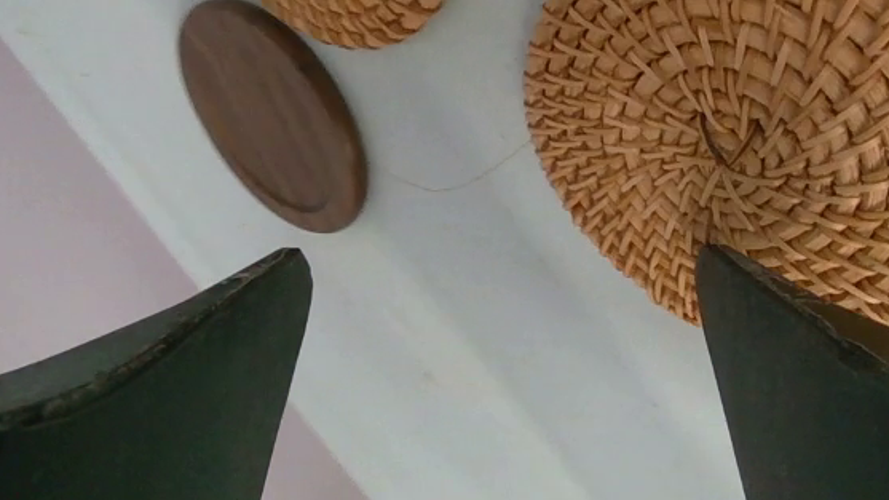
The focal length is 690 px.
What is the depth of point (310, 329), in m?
0.328
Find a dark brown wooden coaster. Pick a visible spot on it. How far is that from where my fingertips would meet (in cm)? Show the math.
Where the fingertips would meet: at (501, 262), depth ≈ 14.9 cm
Dark brown wooden coaster: at (272, 109), depth ≈ 23.0 cm
Ahead = object depth - fingertip depth = 23.0 - 14.9 = 8.1 cm
Right of the fingertips ≈ -7.8 cm
Down from the fingertips ≈ -4.1 cm
Straight-line distance = sqrt(ahead^2 + right^2 + down^2) = sqrt(8.1^2 + (-7.8)^2 + (-4.1)^2) = 12.0 cm
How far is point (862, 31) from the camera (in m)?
0.114
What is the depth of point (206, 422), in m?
0.098
